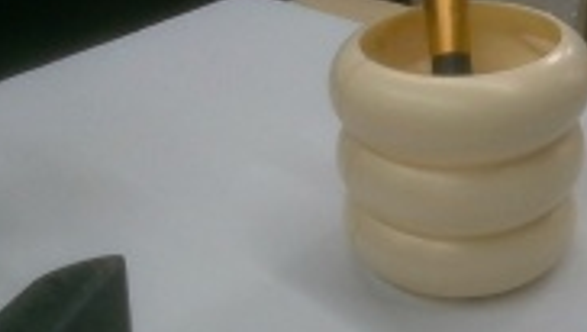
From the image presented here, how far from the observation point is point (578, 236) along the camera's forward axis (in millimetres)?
316

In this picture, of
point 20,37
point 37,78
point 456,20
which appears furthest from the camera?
point 20,37

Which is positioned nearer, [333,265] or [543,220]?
[543,220]

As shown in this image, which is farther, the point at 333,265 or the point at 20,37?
the point at 20,37

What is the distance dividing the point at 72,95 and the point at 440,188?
0.352 meters

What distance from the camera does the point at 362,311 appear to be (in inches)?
11.50

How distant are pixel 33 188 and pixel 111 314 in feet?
1.157

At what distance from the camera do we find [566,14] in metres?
2.229

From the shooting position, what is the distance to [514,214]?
261 millimetres

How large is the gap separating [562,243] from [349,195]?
9.1 centimetres

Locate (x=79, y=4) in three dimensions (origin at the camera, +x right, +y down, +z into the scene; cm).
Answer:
(-20.0, -14.9, 69.1)

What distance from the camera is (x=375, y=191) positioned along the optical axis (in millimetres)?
275

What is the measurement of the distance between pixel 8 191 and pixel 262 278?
18.5cm

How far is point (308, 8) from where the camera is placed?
632 mm

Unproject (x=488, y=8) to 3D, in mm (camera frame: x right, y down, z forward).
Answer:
(84, -67, 305)

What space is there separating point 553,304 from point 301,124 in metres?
0.212

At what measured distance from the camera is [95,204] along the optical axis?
39.3 cm

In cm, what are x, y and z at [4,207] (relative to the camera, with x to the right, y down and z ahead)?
(-16.2, 2.5, 40.3)

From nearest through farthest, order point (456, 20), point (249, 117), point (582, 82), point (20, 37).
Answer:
1. point (582, 82)
2. point (456, 20)
3. point (249, 117)
4. point (20, 37)

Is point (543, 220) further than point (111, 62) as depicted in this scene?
No

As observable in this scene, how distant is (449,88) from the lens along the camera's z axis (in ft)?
0.798

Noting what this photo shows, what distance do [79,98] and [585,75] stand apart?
0.372 m

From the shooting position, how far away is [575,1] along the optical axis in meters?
2.244
